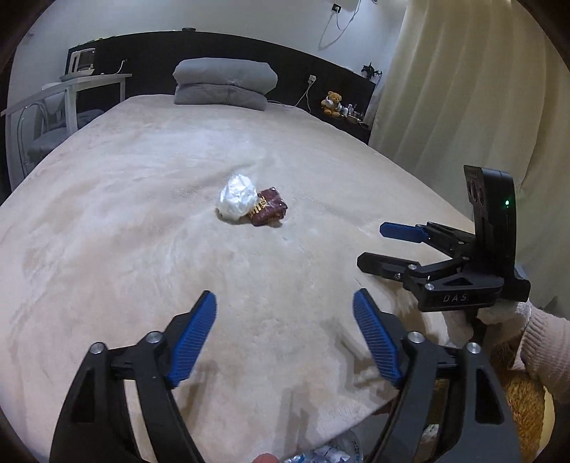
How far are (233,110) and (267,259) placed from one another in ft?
3.441

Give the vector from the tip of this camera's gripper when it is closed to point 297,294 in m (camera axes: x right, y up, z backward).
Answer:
(0.012, -0.026, -0.096)

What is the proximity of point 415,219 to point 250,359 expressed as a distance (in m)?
0.491

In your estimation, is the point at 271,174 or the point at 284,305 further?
the point at 271,174

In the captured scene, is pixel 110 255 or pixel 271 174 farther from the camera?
pixel 271 174

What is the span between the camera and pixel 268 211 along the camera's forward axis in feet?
0.993

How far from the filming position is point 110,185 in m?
0.268

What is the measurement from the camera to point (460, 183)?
3.338 feet

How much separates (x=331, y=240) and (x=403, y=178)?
2.038ft

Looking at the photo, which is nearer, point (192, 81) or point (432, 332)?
point (432, 332)

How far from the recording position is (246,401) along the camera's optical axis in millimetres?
140

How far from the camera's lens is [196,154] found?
42.7 centimetres

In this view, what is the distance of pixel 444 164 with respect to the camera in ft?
3.757

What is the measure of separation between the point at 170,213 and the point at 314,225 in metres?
0.208

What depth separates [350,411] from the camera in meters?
0.159

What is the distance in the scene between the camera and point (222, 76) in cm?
104.6

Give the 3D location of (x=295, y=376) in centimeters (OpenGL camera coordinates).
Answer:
(0.9, -12.5, -16.9)

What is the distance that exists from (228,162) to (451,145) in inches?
58.03

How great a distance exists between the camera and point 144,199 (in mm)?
264

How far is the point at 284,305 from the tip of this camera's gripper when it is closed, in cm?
8.9

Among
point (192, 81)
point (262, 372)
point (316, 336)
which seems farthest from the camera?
point (192, 81)

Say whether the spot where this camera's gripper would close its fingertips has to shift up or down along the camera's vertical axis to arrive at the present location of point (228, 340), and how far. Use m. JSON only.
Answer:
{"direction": "down", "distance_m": 0.054}

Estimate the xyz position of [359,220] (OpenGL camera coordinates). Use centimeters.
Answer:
(13.5, 3.0, -38.4)

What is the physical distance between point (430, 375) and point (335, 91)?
231.8 cm

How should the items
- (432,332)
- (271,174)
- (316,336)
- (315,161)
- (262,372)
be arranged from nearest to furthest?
1. (262,372)
2. (316,336)
3. (432,332)
4. (271,174)
5. (315,161)

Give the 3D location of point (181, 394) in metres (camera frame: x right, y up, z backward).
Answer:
(-0.081, -0.122, -0.123)

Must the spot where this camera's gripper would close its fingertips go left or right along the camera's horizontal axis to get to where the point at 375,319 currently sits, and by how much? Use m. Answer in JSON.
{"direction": "right", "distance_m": 0.039}
